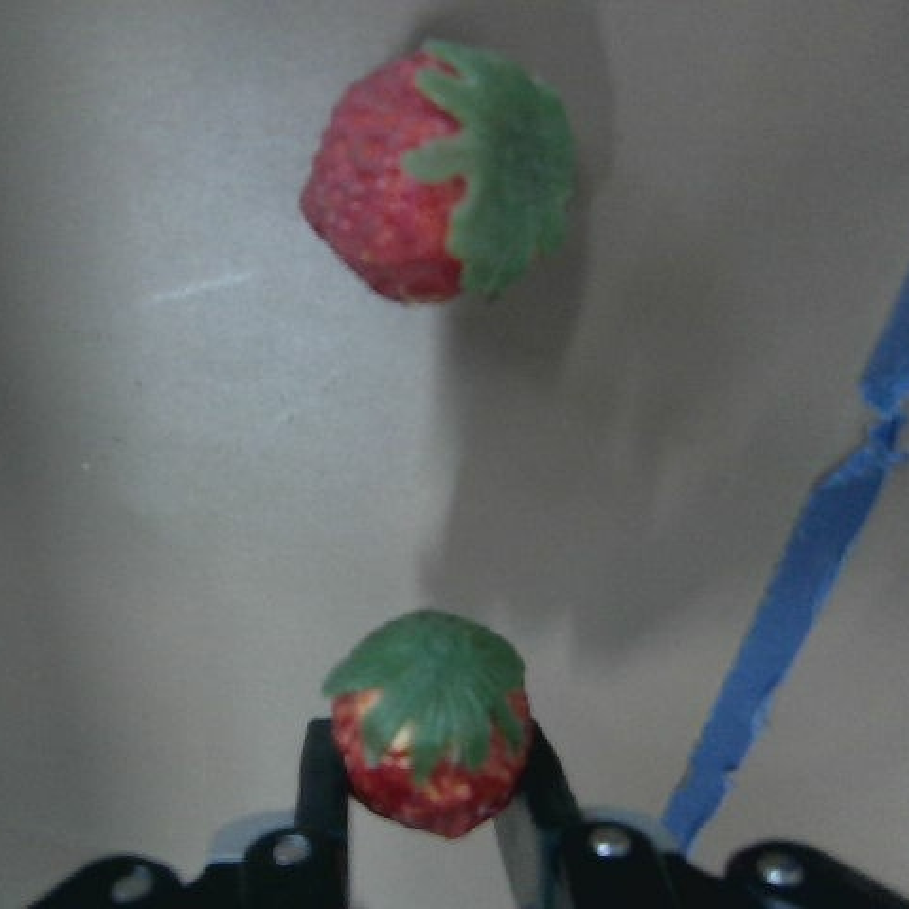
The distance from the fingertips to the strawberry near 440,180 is 109 millimetres.
